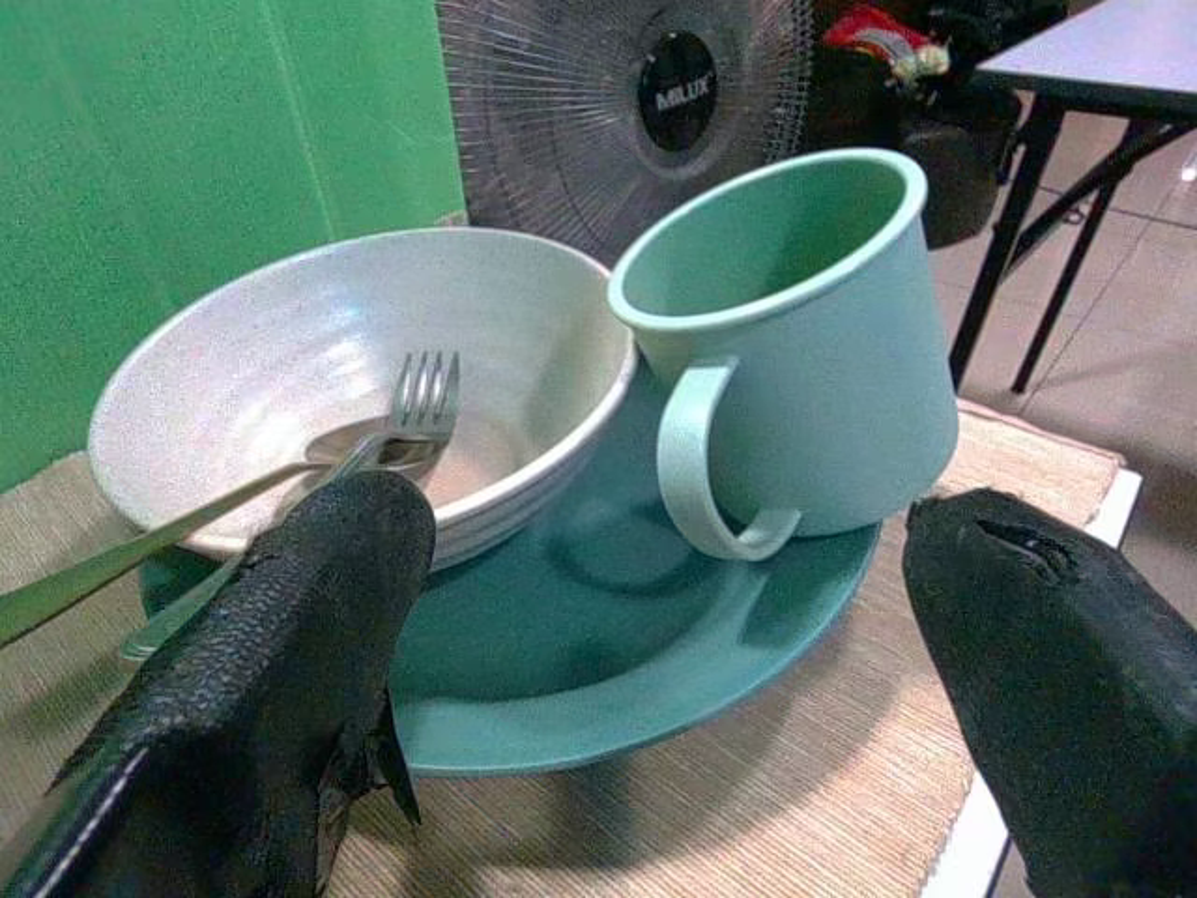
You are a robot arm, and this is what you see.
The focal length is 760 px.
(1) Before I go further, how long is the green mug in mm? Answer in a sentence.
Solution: My estimate is 103 millimetres.
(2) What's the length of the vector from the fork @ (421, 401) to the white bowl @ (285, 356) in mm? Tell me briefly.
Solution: Approximately 49 millimetres.
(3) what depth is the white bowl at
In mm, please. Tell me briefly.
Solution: Roughly 264 millimetres.
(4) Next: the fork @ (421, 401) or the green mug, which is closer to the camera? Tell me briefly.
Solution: The green mug, it seems.
